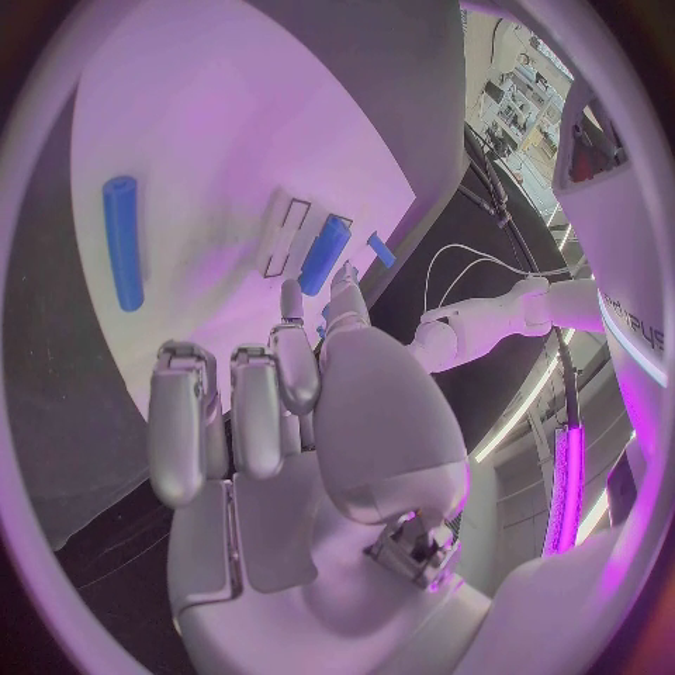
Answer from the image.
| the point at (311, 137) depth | 94 mm |
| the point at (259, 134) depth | 73 mm |
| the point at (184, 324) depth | 119 mm |
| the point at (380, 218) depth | 248 mm |
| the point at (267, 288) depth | 177 mm |
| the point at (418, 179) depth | 248 mm |
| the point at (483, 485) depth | 1498 mm |
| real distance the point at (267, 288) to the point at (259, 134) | 117 mm |
